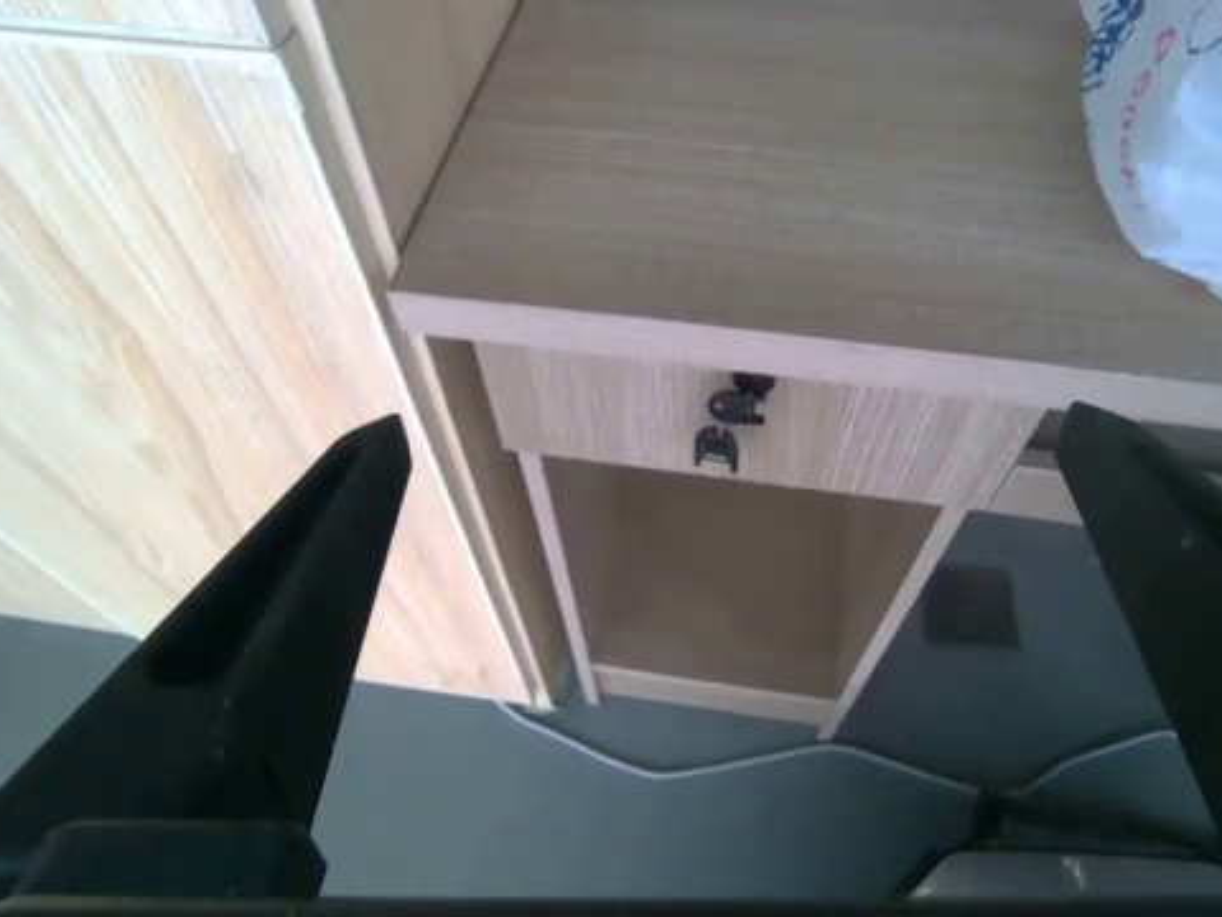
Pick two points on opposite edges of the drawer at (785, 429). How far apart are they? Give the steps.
True span ≈ 26.9 cm
Opposite edges: (489, 391), (1014, 459)
Span in the image = √((1014 − 489)² + (459 − 391)²) = 529 px
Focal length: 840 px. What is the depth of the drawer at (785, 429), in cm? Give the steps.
Distance from the camera = focal length × true span / span in the image = 840 × 26.9 / 529 = 42.7 cm
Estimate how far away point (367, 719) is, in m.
0.926
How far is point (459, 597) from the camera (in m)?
0.654
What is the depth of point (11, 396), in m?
0.506
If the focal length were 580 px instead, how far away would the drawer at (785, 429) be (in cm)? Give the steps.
Distance from the camera = focal length × true span / span in the image = 580 × 26.9 / 529 = 29.5 cm
